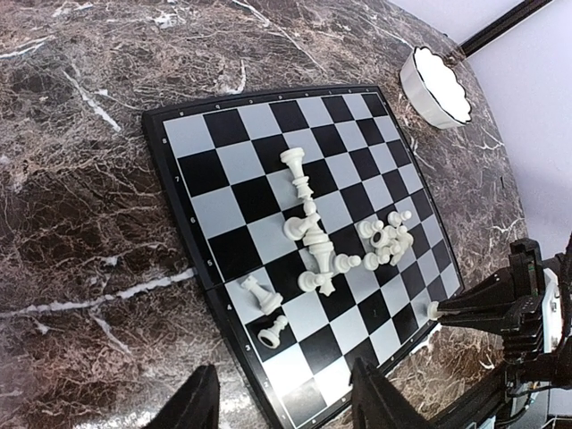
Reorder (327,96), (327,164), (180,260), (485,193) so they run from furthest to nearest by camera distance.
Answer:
(485,193), (327,96), (327,164), (180,260)

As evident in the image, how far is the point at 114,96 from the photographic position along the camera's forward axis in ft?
0.715

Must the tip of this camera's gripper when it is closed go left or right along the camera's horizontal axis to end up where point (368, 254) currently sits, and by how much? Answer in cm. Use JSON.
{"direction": "right", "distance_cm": 7.7}

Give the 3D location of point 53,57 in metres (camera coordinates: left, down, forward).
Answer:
(0.202, -0.141, 0.198)

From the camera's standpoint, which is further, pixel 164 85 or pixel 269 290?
pixel 164 85

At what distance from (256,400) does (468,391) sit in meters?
0.311

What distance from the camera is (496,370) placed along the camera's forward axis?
353 millimetres

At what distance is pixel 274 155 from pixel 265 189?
0.032 meters

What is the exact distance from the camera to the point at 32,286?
159 mm

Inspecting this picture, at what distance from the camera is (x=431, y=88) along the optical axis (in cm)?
43.0

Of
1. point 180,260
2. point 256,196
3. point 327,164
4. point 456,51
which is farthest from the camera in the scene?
point 456,51

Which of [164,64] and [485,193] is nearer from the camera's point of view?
[164,64]

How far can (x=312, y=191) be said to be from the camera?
256 millimetres

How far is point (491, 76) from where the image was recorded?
2.069 feet

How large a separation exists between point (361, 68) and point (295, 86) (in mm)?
128

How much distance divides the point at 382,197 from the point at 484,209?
27.3 cm

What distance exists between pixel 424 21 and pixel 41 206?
82.0 cm

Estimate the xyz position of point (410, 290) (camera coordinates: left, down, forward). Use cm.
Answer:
(-13.1, 7.5, 28.0)

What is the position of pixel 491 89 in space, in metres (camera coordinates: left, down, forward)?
(-0.569, -0.336, 0.637)

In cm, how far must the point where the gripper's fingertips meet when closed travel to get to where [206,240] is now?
13.2

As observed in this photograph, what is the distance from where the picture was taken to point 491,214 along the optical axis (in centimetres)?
43.6

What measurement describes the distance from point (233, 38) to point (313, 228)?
0.218 m

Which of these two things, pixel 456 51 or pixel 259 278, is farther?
pixel 456 51

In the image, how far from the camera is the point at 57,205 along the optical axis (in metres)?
0.180

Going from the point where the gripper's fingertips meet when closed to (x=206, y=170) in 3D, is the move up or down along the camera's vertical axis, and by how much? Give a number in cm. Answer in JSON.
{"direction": "up", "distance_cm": 8.7}

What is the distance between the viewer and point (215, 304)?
0.654 feet

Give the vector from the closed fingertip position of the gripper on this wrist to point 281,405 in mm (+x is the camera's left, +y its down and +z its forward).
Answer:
(0, 86, 105)
